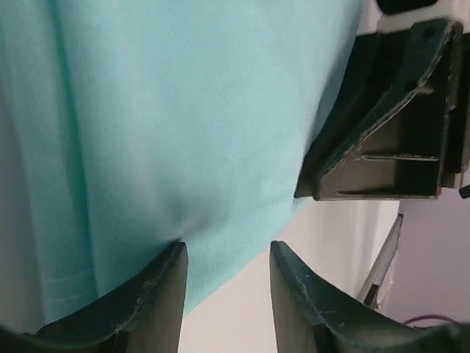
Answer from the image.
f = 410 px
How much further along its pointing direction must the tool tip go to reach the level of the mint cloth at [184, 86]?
1.3 inches.
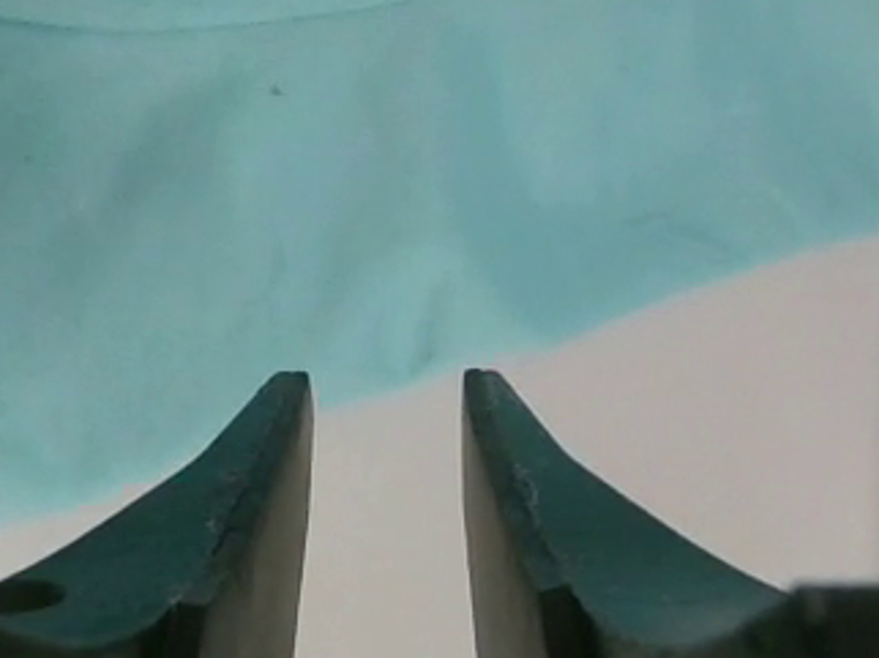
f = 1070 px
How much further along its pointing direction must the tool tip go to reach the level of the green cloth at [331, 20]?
3.4 inches.
